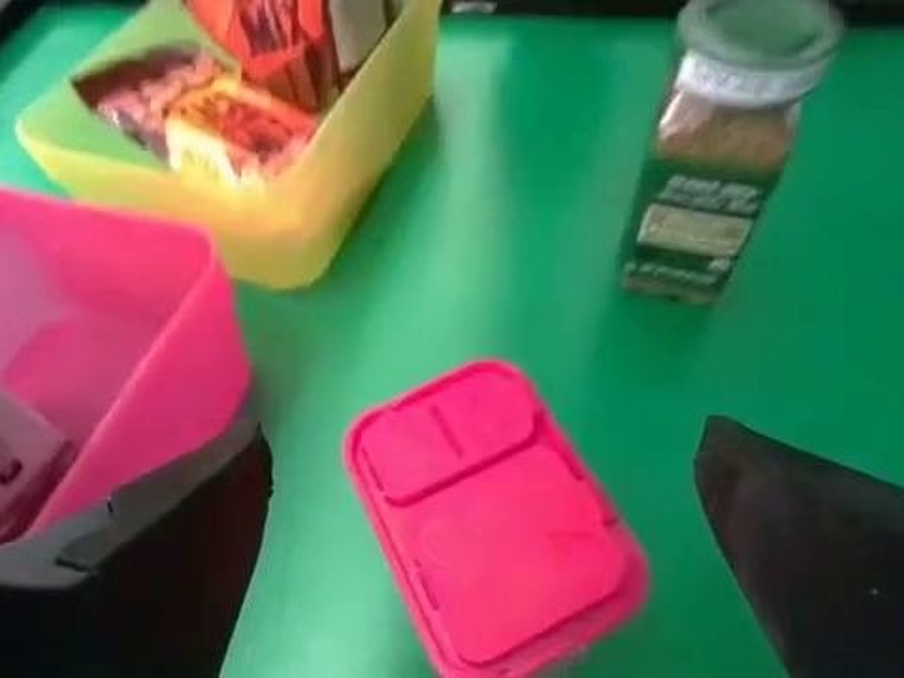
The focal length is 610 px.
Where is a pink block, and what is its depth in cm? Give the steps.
Pixel: (490, 518)
Edge pixels: (392, 569), (594, 477)
Apparent size = sqrt((594 - 392)^2 + (569 - 477)^2) = 222 px
Real size ≈ 4.7 cm
Distance from the camera = focal length * real size / apparent size = 610 * 4.7 / 222 = 12.9 cm
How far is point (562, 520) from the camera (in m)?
0.125
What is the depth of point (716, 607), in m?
0.196
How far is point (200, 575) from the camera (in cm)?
7.8
